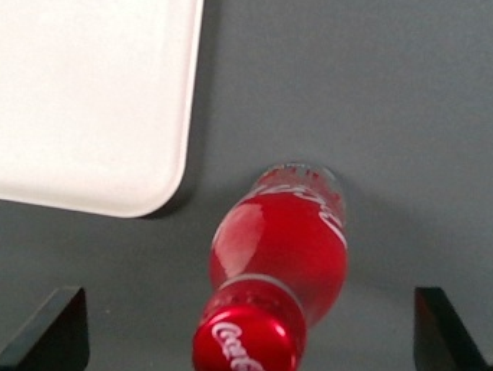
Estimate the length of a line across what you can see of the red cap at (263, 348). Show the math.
Actual size: about 2.6 cm
Endpoints: (201, 322), (298, 363)
Size in pixels = sqrt((298 - 201)^2 + (363 - 322)^2) = 105 px
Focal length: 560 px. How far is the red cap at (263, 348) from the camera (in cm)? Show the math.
Depth = focal length * actual size / size in pixels = 560 * 2.6 / 105 = 13.9 cm
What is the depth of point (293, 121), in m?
0.319
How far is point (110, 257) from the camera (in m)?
0.330
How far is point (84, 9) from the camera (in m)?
0.327
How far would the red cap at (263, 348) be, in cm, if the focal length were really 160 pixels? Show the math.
Depth = focal length * actual size / size in pixels = 160 * 2.6 / 105 = 4.0 cm
